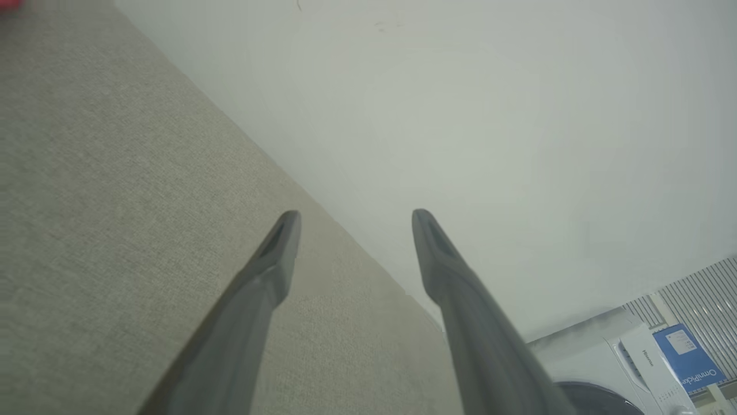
Q1. distance from pixel 193,230 to pixel 243,232?
Options: 0.5 inches | 1.0 inches | 2.1 inches | 0.2 inches
A1. 2.1 inches

Q2. Who's farther from the camera here, pixel 471,214 or pixel 274,198?
Options: pixel 471,214 | pixel 274,198
A2. pixel 471,214

Q3. What's the z-distance of pixel 513,165 from the camera?
Options: 55.9 inches | 5.9 inches | 26.4 inches | 12.5 inches
A3. 26.4 inches

Q4. Which is further off, pixel 243,232 or pixel 436,86?
Options: pixel 243,232 | pixel 436,86
A4. pixel 436,86

Q5. Which would the camera see as farther away: pixel 644,259 or pixel 193,230?
Options: pixel 644,259 | pixel 193,230
A5. pixel 644,259

Q6. Please compute the straight-line distance between pixel 471,214 and pixel 644,259.
Options: 6.7 inches | 26.8 inches | 13.4 inches
A6. 26.8 inches

Q7. Next, the distance between pixel 513,165 and pixel 274,198.
Options: 49.7 inches | 22.4 inches | 15.0 inches | 33.4 inches
A7. 22.4 inches

